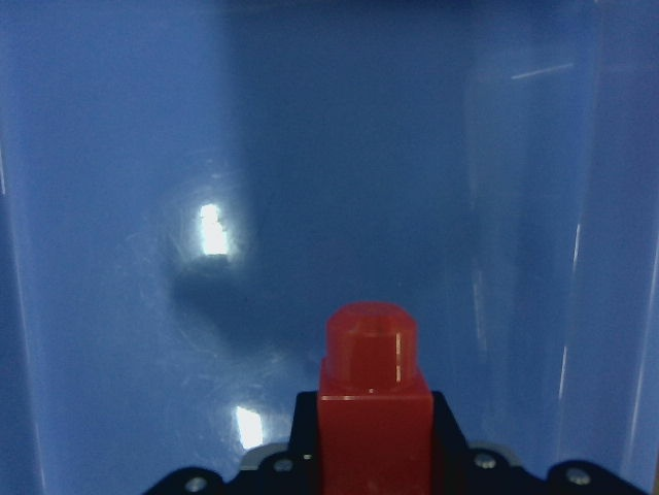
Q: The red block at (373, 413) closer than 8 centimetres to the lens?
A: no
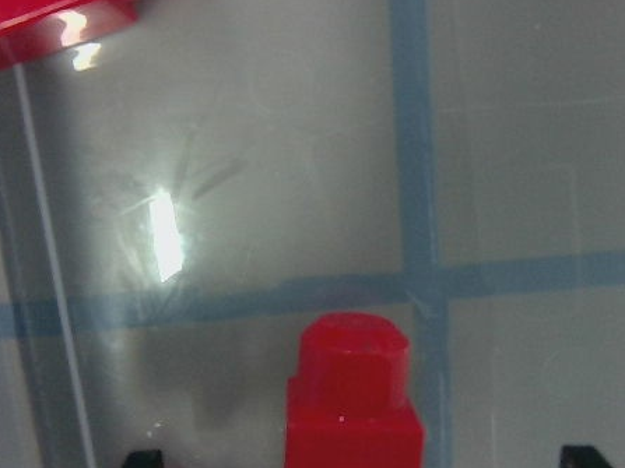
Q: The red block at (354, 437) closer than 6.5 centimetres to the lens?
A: no
